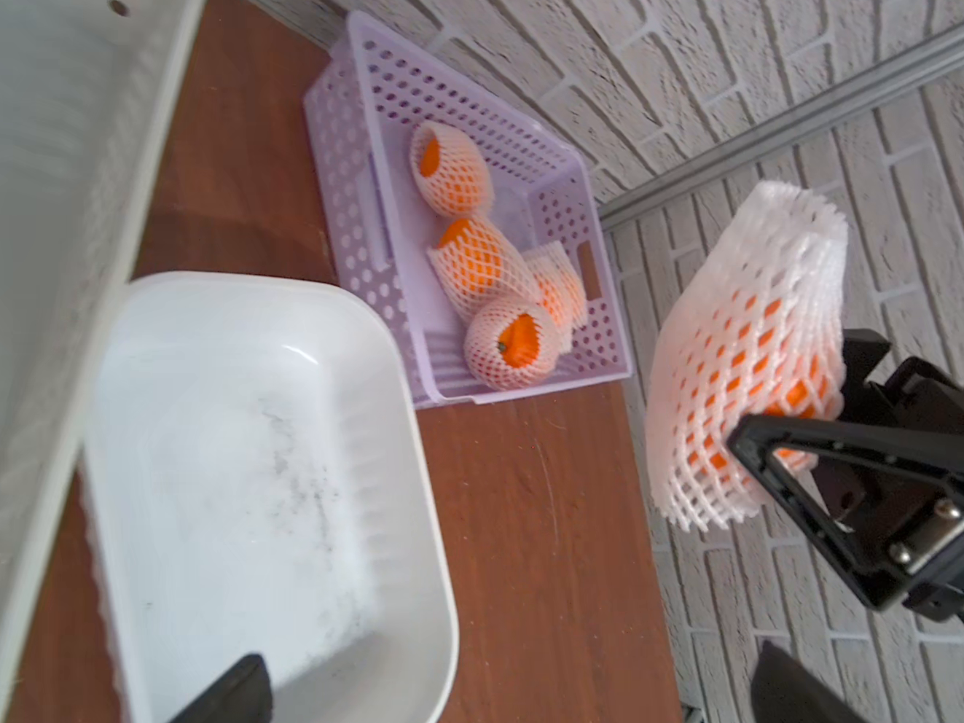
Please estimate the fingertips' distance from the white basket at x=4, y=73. about 34.5 cm
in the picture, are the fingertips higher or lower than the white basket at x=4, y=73 lower
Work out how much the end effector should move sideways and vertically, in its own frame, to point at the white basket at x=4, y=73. left by 24.8 cm / up by 10.8 cm
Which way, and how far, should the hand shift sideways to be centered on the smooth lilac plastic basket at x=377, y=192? left by 8.9 cm
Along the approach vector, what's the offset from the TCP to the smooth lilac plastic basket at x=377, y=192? about 27.5 cm
